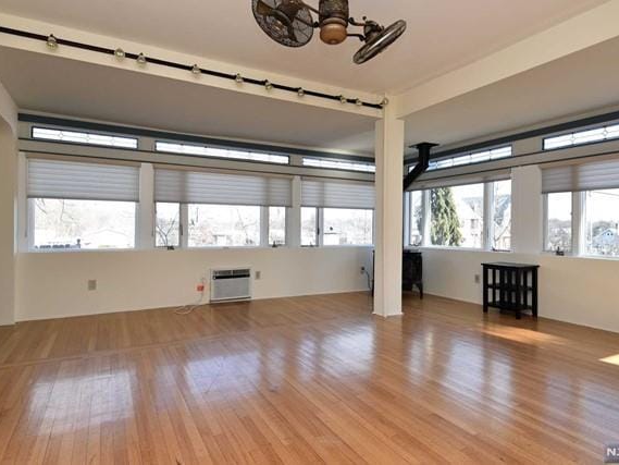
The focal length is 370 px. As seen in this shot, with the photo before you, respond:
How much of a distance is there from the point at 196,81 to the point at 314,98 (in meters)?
1.28

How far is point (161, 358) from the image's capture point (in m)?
3.12

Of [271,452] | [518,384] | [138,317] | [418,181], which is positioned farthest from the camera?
[418,181]

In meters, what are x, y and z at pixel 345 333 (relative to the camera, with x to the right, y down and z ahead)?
(0.38, 1.07, 3.93)

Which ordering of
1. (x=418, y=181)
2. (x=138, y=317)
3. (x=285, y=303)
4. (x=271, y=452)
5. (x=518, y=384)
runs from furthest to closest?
1. (x=418, y=181)
2. (x=285, y=303)
3. (x=138, y=317)
4. (x=518, y=384)
5. (x=271, y=452)

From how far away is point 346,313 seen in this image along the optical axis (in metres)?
4.89

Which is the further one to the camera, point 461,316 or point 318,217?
point 318,217

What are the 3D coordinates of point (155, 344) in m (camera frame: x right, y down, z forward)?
(-1.46, 1.06, 3.50)

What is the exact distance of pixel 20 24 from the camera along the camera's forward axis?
286 cm

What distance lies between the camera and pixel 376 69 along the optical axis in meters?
3.74

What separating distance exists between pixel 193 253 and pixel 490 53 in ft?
14.1

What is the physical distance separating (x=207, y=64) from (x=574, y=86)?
3.54 meters

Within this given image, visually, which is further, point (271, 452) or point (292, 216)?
point (292, 216)

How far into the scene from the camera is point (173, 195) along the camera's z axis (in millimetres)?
5227

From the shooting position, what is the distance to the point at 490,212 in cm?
562

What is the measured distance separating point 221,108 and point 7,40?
1946 mm

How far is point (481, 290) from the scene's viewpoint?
5509mm

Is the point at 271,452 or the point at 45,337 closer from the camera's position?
the point at 271,452

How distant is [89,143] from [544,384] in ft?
17.8

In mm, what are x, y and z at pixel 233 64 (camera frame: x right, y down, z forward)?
(-749, -1644, 3633)

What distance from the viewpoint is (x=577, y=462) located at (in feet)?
5.84

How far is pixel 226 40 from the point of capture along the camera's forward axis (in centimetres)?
317

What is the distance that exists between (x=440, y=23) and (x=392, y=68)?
0.84m
